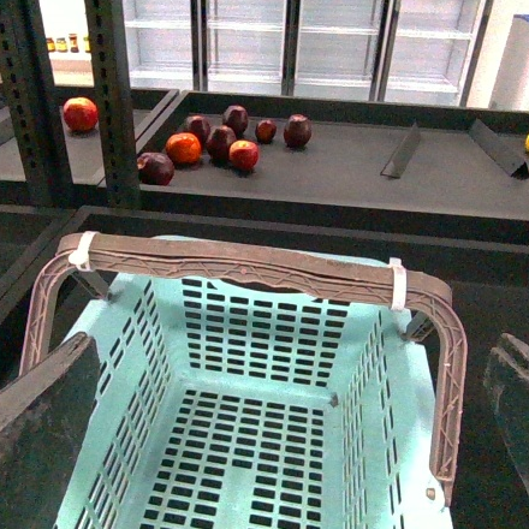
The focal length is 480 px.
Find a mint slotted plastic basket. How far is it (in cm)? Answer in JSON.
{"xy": [255, 408], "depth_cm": 57.7}
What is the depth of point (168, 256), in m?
0.318
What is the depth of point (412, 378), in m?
0.367
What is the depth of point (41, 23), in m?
0.770
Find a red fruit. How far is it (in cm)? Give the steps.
Pixel: (244, 153)
Edge pixels: (229, 156), (259, 156)
Size in the image = 259 − 229 = 30 px
Real size ≈ 7.6 cm
Depth = focal length × real size ÷ size in the image = 480 × 7.6 ÷ 30 = 121.6 cm
